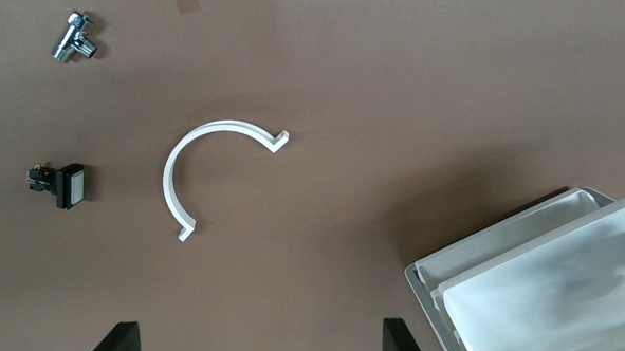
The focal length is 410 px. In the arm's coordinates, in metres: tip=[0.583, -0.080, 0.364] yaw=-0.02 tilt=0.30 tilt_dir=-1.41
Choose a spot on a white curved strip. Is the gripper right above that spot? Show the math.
White curved strip: at (271, 142)
Going straight down, the gripper lands at: (263, 113)
Error right in the image ≈ 0.009 m
Error up in the image ≈ -0.033 m
Image right, in the arm's axes = (cos(yaw), sin(yaw)) = (cos(-0.02), sin(-0.02)) = (1.000, -0.020)
Image up, in the arm's axes = (-sin(yaw), cos(yaw)) = (0.020, 1.000)
Move = error right × image right + error up × image up = 0.009 × (1.000, -0.020) + (-0.033) × (0.020, 1.000) = (0.008, -0.033) m
New position = tip + move = (0.583, -0.080) + (0.008, -0.033) = (0.591, -0.113) m
Length of the move = √(0.008² + (-0.033)²) = 0.034 m
Lined up (within 0.02 m)? 0.034 ≥ 0.02, so no
